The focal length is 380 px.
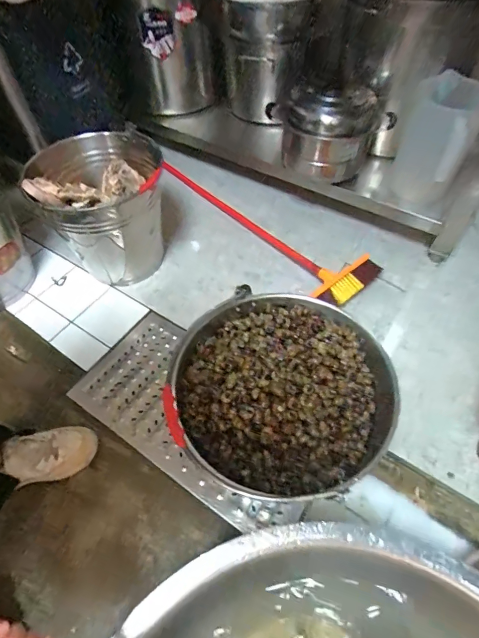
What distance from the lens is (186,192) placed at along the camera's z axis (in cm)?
125.3

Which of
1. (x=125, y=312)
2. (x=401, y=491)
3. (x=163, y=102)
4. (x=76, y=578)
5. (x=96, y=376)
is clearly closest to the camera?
(x=76, y=578)

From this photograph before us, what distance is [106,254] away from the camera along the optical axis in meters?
0.998

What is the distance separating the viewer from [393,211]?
3.430 feet

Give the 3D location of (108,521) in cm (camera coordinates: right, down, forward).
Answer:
(-24.9, 38.5, 71.8)

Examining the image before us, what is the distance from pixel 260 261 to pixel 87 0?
839 mm

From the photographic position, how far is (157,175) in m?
0.992

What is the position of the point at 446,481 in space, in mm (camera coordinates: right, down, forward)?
(411, 323, 752)

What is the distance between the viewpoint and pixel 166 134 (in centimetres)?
134.0

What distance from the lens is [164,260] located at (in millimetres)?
1105

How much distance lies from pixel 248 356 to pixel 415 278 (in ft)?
2.197

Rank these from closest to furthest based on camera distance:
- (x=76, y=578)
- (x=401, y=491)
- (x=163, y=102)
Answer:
1. (x=76, y=578)
2. (x=401, y=491)
3. (x=163, y=102)

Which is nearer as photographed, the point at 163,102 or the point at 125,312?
the point at 125,312

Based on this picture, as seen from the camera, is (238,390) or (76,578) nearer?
(238,390)

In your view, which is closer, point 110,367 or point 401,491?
point 401,491

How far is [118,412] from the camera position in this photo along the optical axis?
85.1cm

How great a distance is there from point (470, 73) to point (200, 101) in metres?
0.781

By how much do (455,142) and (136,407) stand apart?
1069mm

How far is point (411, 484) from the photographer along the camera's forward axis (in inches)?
31.12

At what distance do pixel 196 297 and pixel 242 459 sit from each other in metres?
0.543

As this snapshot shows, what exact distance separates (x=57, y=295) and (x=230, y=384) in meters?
0.702

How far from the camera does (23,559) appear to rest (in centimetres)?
67.5

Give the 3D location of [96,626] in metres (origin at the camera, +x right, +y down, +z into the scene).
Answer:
(-0.235, 0.506, 0.621)
